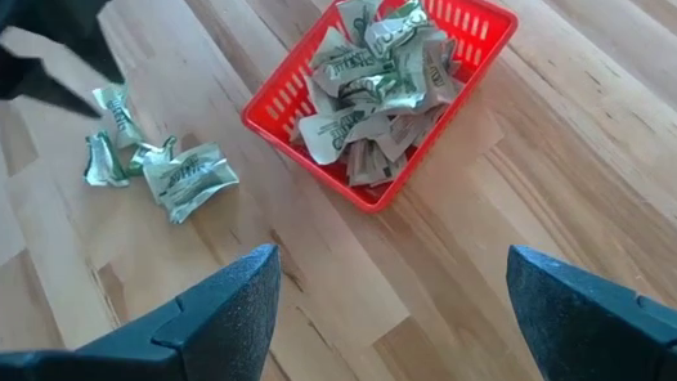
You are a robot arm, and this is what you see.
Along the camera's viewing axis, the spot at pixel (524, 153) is 0.28 m out.
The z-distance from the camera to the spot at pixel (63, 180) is 0.36 m.
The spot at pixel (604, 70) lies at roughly 0.29 m from the camera.
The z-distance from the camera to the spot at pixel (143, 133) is 0.36 m.
